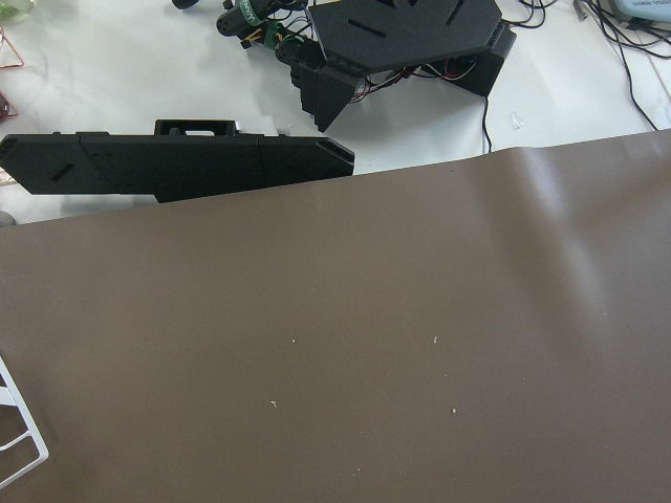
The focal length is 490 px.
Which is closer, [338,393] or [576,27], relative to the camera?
[338,393]

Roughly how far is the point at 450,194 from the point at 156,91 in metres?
0.457

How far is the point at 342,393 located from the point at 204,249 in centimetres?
21.0

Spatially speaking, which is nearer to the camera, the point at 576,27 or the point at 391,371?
the point at 391,371

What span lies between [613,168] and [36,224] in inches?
26.51

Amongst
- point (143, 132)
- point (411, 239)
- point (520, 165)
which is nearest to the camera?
point (411, 239)

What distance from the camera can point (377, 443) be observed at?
1.544ft

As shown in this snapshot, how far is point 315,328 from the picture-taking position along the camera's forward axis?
506mm

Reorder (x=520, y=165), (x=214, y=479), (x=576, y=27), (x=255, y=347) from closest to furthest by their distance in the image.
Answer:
1. (x=214, y=479)
2. (x=255, y=347)
3. (x=520, y=165)
4. (x=576, y=27)

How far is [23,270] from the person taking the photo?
50.7 centimetres

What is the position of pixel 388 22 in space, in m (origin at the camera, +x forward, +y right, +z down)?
(0.626, 0.067, -0.298)

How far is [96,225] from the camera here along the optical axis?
0.529m

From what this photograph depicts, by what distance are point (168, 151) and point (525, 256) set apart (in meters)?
0.412

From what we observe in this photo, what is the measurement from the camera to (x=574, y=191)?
1.914 ft

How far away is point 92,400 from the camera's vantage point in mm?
467

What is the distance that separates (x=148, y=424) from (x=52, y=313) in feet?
0.499

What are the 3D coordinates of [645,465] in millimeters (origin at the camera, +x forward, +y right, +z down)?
(478, 306, 209)

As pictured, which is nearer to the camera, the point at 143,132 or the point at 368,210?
the point at 368,210

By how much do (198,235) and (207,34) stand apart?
1.310 feet

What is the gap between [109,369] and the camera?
47.9cm

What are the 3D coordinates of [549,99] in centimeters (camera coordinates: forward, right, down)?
(76.9, 33.8, -24.5)

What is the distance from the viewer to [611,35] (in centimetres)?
82.6

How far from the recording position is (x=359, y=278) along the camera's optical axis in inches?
20.79
